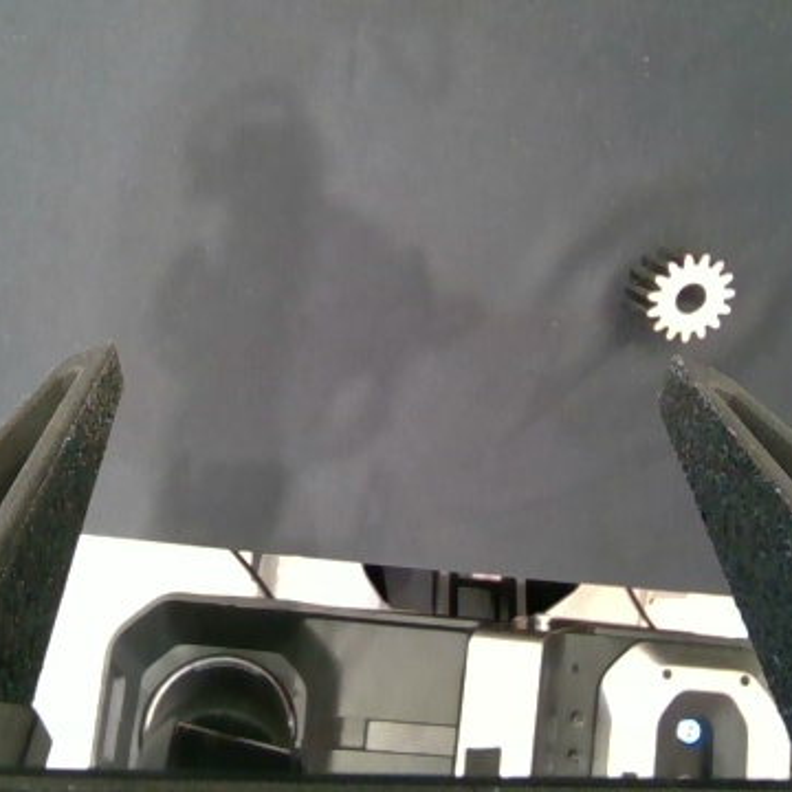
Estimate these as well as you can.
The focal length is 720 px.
I'm wondering whether the small silver blunt-toothed smaller gear seen at [680, 293] is less wide than 10 centimetres. -> Yes
Report the depth value at the small silver blunt-toothed smaller gear seen at [680, 293]. [cm] Round it. -> 34 centimetres
